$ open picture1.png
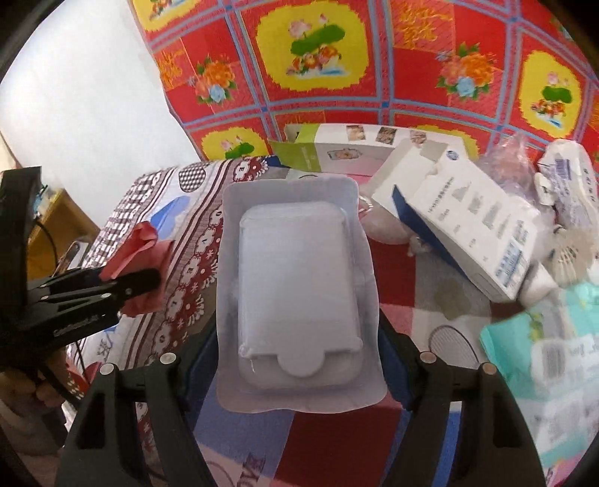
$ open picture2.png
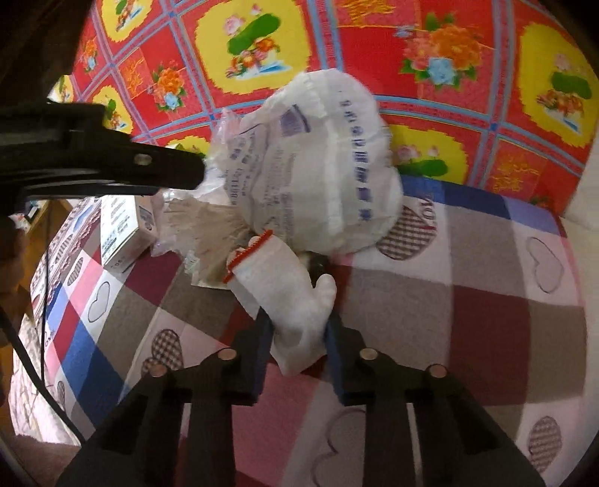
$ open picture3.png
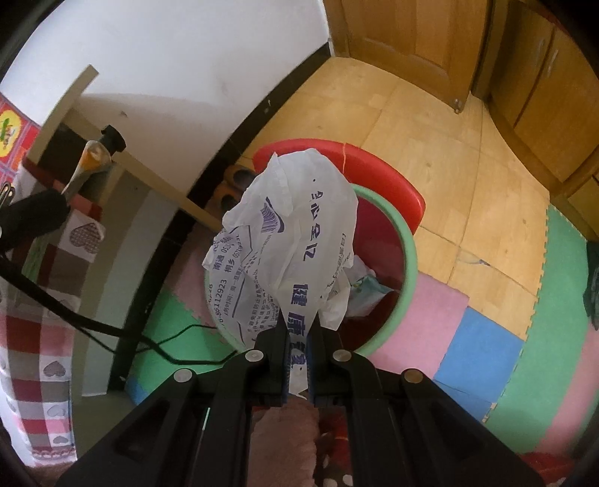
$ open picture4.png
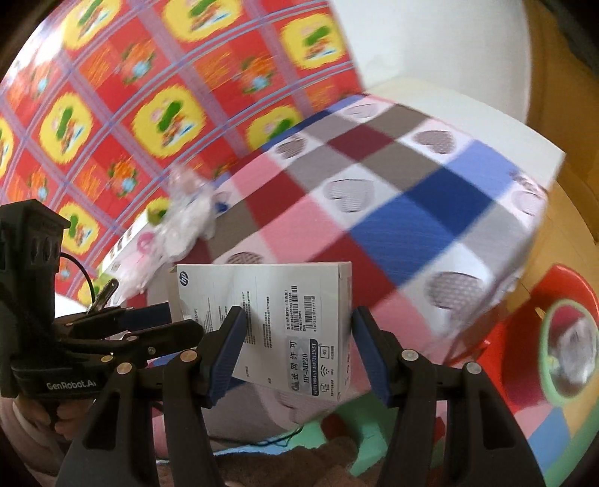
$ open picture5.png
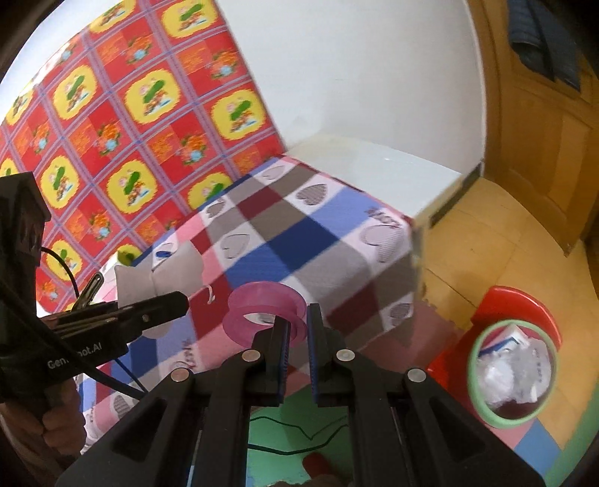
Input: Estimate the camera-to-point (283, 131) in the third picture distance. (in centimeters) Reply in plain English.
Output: Approximately 95.4 centimetres.
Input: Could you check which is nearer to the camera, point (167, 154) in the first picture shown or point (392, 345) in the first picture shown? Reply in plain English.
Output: Point (392, 345) in the first picture shown.
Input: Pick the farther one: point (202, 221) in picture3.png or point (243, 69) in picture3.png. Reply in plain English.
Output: My answer is point (243, 69) in picture3.png.
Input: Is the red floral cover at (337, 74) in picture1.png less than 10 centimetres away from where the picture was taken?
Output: No
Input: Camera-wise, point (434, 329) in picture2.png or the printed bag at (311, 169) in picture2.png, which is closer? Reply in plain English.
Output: Point (434, 329) in picture2.png is closest.
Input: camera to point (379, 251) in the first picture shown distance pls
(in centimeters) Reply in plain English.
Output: About 19.2 centimetres from the camera.
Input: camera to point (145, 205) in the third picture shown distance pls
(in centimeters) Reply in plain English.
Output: Depth: 66.4 centimetres.
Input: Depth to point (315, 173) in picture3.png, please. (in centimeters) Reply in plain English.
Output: 12.5 centimetres or so.
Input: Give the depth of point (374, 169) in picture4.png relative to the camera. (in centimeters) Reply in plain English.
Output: The camera is 24.5 centimetres from point (374, 169) in picture4.png.
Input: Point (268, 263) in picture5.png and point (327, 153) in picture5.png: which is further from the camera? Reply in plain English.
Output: Point (327, 153) in picture5.png is further.
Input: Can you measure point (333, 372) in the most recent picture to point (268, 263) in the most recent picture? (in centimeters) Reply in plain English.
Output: My estimate is 22.3 centimetres.
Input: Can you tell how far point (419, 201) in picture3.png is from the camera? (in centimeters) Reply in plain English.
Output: 26.2 centimetres, roughly.
